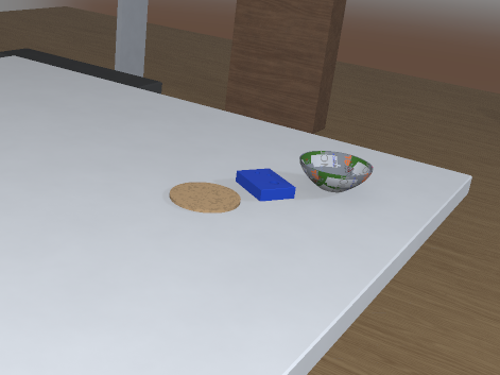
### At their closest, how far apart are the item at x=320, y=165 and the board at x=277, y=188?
Roughly 1.2 in.

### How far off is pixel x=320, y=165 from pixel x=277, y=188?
Roughly 4.6 in.

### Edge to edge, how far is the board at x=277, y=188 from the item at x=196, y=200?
Roughly 0.8 in.

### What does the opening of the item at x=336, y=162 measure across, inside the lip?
Roughly 3.6 in.

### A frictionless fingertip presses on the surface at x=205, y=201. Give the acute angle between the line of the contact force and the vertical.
Roughly 0 degrees.

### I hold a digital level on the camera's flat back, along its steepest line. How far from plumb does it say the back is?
Roughly 21 degrees.

